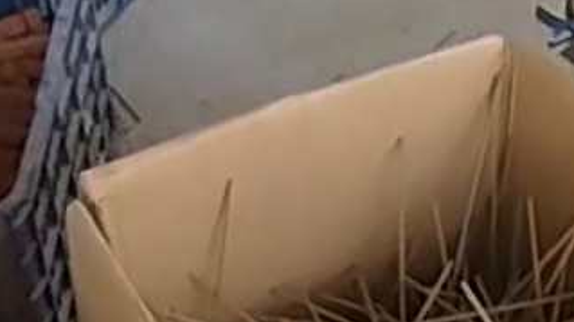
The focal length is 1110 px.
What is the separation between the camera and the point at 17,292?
964 mm

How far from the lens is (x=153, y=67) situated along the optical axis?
1.483m

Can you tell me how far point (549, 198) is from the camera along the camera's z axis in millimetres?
902

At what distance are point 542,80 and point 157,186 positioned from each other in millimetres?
310

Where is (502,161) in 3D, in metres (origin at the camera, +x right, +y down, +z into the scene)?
(0.174, 0.000, 0.892)

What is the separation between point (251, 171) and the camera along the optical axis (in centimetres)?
80.0

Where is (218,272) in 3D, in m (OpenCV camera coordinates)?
(-0.050, 0.082, 0.828)

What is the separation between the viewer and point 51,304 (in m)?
1.009

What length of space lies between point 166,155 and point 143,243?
6.8 cm

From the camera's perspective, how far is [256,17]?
1.554 m

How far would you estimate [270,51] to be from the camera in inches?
58.19

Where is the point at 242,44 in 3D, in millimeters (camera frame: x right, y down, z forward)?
(-61, -160, 1504)

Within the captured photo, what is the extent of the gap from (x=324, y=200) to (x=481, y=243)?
0.150 metres

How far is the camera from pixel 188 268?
817 mm

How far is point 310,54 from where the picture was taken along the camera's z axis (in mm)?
1461

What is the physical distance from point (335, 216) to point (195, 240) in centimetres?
11.8

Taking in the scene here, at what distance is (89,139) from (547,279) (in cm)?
58.5

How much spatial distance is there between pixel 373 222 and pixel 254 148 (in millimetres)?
140

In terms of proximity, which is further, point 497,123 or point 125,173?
point 497,123

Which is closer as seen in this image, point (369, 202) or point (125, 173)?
point (125, 173)
